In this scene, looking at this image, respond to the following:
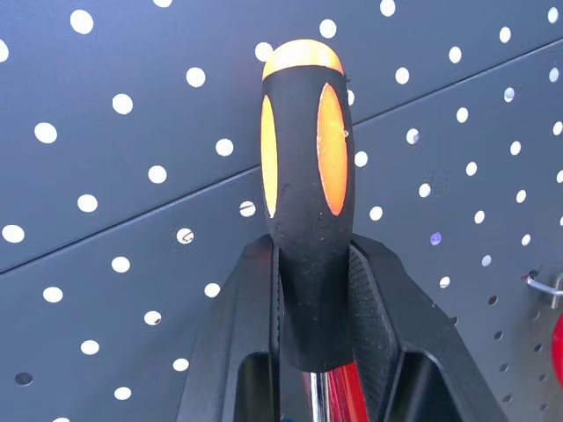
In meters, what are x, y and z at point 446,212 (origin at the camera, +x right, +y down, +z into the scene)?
(0.072, 0.000, 0.151)

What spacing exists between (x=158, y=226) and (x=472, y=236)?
0.14m

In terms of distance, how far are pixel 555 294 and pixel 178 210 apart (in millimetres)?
184

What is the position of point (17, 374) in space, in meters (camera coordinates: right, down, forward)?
(-0.091, 0.056, 0.118)

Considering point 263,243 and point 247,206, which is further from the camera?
point 247,206

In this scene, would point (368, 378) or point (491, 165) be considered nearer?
point (368, 378)

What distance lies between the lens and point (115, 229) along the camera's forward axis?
0.375 feet

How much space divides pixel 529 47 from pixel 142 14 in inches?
5.89

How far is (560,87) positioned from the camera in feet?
0.50

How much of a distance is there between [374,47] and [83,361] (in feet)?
0.50

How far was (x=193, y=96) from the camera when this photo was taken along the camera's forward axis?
111mm

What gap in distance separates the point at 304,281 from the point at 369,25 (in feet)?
0.31

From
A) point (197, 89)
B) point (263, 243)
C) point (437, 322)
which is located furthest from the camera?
point (197, 89)

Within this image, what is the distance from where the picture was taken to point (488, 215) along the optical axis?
6.19 inches

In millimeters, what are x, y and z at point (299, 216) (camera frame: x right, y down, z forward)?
(4, 1, 80)

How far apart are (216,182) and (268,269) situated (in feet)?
0.18

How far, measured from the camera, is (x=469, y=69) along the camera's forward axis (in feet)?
0.45

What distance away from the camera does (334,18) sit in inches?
4.62

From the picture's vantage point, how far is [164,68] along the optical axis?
0.11 metres

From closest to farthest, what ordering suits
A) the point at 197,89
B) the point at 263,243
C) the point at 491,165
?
the point at 263,243 → the point at 197,89 → the point at 491,165

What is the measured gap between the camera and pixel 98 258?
0.12 meters

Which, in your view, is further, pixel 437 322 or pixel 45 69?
pixel 45 69

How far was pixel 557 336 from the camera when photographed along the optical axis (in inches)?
7.06
